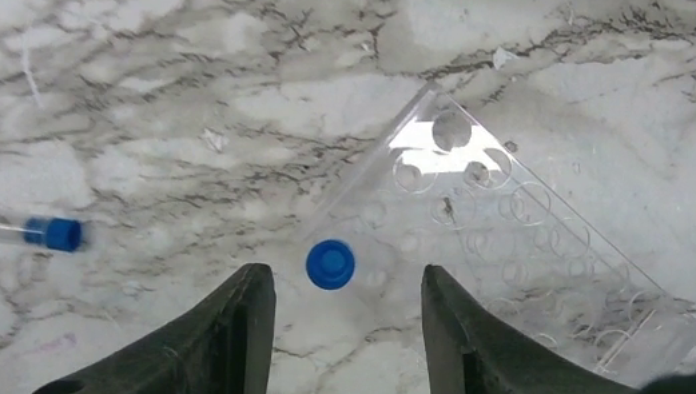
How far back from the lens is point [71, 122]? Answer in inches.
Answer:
Estimated at 9.4 inches.
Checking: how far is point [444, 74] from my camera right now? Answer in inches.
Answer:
Depth: 9.4 inches.
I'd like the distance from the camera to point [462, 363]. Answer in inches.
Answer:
3.3 inches.
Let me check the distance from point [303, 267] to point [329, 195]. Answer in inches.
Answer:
It's about 1.2 inches.
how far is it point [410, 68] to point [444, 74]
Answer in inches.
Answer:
0.5 inches
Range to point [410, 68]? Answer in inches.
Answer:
Point [410, 68] sits about 9.4 inches away.
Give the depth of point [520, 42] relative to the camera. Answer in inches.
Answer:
That's 9.4 inches.
